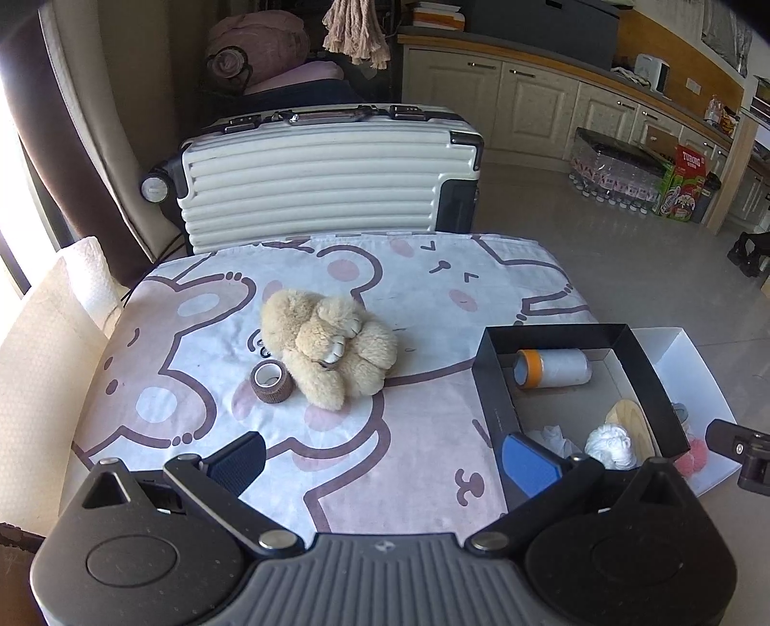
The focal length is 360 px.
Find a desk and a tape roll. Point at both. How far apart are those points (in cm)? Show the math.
Desk: at (433, 433), depth ≈ 34.5 cm
Tape roll: at (271, 381), depth ≈ 35.9 cm
Gap across the image ≈ 17.2 cm
Depth gap = 35.9 − 34.5 = 1.4 cm
Straight-line distance = √(gap across the image² + depth gap²) = √(17.2² + 1.4²) = 17.3 cm
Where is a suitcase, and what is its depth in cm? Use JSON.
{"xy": [317, 192], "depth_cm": 49.4}
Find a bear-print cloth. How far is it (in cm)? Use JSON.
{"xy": [433, 288], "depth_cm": 48.5}
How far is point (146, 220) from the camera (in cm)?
46.4
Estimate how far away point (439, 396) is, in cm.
37.4
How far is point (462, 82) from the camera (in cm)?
99.9
